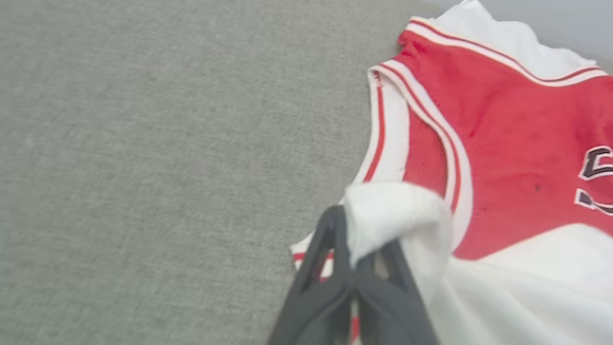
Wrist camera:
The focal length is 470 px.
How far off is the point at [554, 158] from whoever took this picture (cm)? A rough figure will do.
28
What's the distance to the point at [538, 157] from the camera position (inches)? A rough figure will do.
11
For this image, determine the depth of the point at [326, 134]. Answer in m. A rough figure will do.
0.27
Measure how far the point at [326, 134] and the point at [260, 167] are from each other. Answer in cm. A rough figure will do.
5
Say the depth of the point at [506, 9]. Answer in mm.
568
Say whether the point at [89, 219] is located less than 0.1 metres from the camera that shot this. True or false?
false
